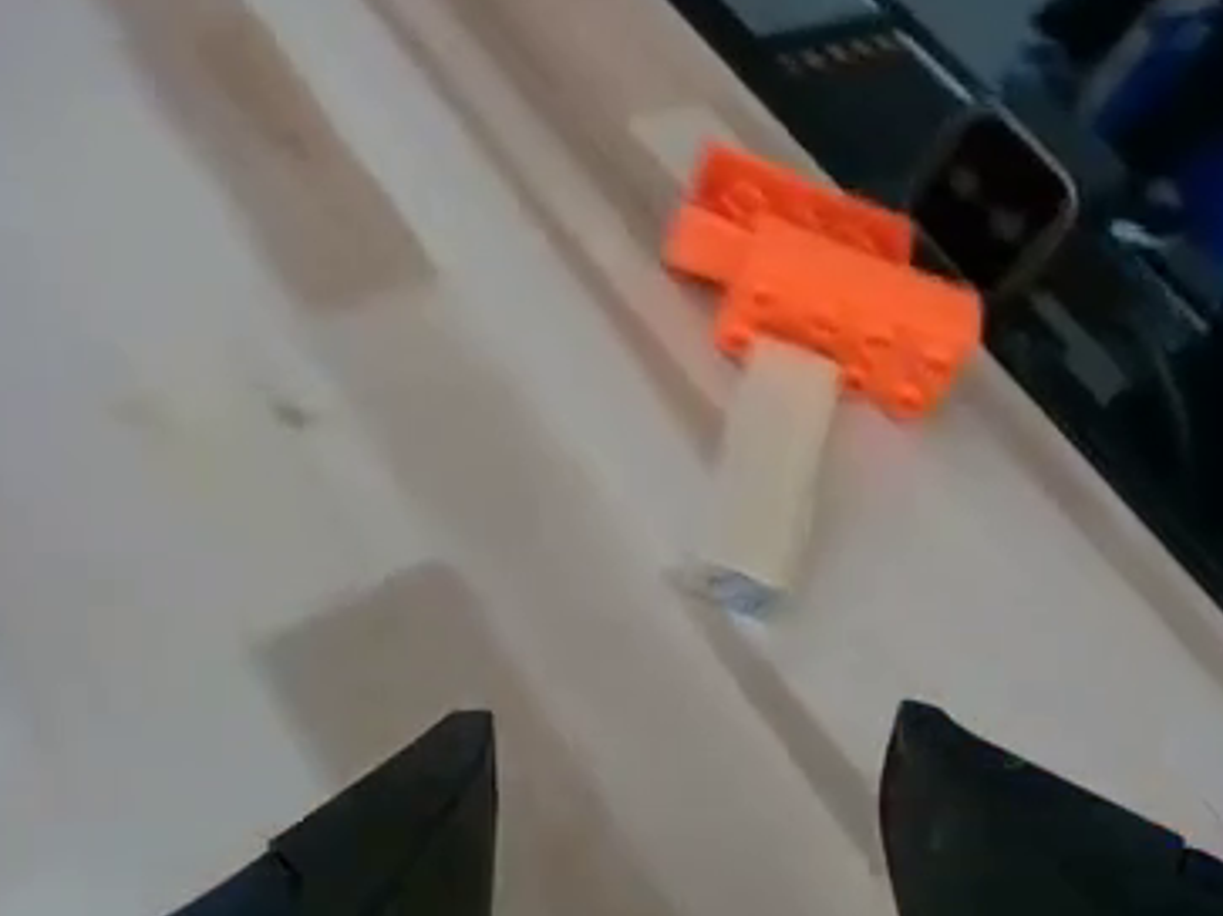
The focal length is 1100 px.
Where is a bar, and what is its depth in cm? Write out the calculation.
Pixel: (769, 493)
Opposite edges: (717, 467), (816, 491)
Size in pixels = sqrt((816 - 717)^2 + (491 - 467)^2) = 102 px
Physical size: about 2.5 cm
Distance from the camera = focal length * physical size / size in pixels = 1100 * 2.5 / 102 = 27.0 cm
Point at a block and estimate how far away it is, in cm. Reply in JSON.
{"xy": [823, 271], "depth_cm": 28.5}
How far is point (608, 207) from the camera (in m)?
0.321
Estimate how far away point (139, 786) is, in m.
0.204
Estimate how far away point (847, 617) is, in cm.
26.7
